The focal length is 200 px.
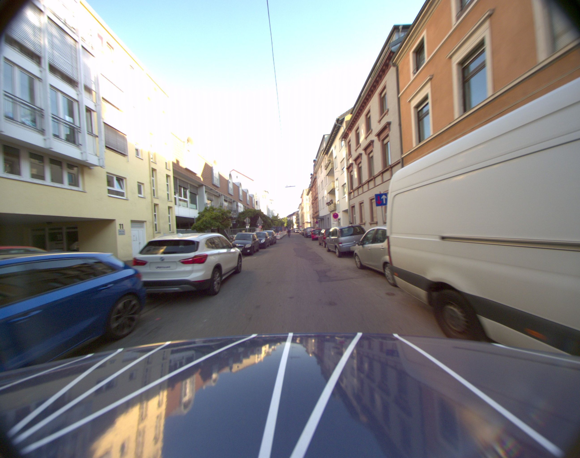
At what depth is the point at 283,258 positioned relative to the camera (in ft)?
39.0

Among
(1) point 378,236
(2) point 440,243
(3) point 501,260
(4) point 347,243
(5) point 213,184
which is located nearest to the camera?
(3) point 501,260

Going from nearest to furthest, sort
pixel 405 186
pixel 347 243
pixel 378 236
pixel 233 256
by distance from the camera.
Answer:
1. pixel 405 186
2. pixel 378 236
3. pixel 233 256
4. pixel 347 243

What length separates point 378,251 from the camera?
571 centimetres

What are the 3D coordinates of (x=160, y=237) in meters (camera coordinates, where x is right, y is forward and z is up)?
(-10.55, 16.49, -0.53)

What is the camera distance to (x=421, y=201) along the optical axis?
2.92 metres

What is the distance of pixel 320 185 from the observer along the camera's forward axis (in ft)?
129

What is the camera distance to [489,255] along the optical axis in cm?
198

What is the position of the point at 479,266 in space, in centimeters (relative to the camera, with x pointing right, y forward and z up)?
(189, 204, -36)

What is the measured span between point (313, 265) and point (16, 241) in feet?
59.0

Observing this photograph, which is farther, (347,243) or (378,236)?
(347,243)

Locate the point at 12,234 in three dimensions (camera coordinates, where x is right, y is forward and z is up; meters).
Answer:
(-16.86, 12.32, -0.16)

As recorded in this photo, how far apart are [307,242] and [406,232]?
69.3 feet

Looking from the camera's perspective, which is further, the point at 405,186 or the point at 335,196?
the point at 335,196

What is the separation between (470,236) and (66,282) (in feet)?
17.6

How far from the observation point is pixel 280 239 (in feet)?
112

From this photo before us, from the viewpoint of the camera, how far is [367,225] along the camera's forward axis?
16.4m

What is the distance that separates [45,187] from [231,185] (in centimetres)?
2974

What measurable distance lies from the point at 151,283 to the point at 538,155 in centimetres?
593

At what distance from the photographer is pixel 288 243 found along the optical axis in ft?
78.7

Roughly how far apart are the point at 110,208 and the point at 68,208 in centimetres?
229

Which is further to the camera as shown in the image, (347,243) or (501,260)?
(347,243)

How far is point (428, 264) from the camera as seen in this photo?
2780mm
